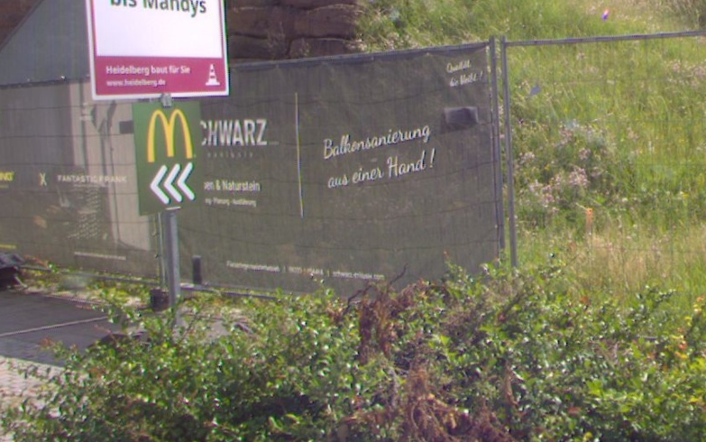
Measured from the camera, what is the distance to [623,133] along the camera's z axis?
10469 millimetres

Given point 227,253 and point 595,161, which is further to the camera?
point 595,161

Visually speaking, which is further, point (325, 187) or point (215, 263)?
point (215, 263)

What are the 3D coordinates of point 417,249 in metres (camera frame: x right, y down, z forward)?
(0.45, 0.19, 6.19)

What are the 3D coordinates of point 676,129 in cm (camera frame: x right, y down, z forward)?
(421, -113, 1101)

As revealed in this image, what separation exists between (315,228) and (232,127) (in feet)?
3.66

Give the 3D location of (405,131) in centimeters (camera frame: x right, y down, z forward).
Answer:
(36, -59, 611)

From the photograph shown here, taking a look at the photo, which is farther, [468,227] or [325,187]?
[325,187]

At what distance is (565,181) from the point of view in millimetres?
9490

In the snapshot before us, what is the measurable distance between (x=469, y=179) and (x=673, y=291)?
156 cm

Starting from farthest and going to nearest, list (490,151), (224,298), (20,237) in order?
(20,237), (224,298), (490,151)

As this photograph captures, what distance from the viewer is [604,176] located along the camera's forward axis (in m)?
9.50

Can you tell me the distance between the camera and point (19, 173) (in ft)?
31.1

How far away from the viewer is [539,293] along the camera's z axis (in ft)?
21.3

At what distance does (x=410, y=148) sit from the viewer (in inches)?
241

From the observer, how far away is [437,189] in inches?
235

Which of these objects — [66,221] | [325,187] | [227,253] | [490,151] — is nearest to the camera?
[490,151]

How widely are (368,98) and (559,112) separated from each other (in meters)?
5.42

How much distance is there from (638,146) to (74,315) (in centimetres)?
594

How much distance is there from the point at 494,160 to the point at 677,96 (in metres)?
6.79

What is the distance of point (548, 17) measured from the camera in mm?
13912

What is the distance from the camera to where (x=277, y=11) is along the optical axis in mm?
14546

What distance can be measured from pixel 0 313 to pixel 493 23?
8.15m
